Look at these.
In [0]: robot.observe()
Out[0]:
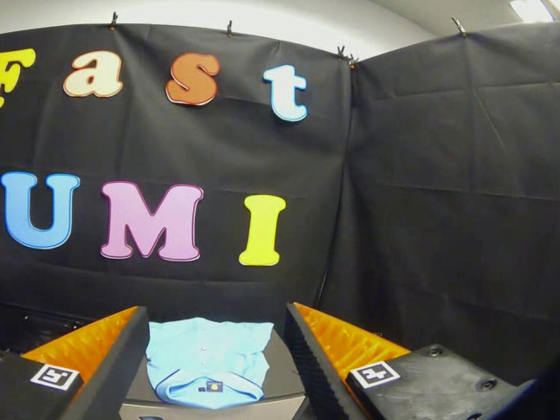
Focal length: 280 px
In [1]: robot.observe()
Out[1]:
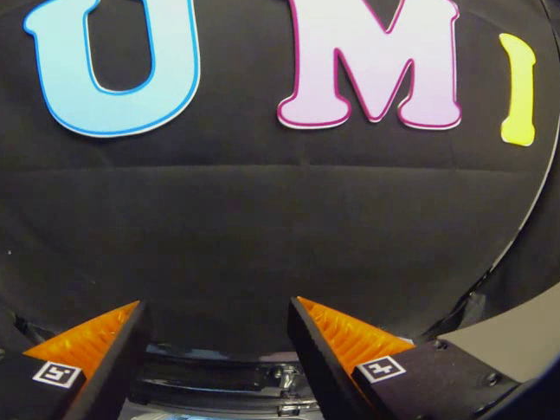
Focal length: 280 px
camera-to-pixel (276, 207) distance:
48.3cm
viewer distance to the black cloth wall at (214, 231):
49.6cm
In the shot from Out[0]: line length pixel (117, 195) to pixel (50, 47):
79.0cm
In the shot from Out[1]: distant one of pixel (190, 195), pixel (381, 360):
Pixel (190, 195)
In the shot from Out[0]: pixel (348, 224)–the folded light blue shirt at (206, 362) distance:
84.8cm
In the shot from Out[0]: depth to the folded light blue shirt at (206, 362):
44.2cm
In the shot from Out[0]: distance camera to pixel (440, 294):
74.7cm
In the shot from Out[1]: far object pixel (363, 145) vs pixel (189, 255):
Pixel (189, 255)
